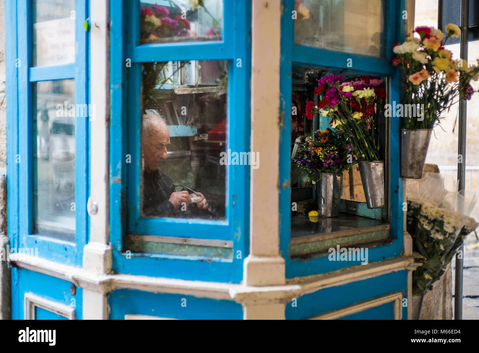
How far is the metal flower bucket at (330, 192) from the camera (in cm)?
315.0
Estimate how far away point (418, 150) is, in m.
2.641
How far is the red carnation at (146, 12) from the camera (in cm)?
231.4
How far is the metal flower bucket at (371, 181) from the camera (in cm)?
272.7
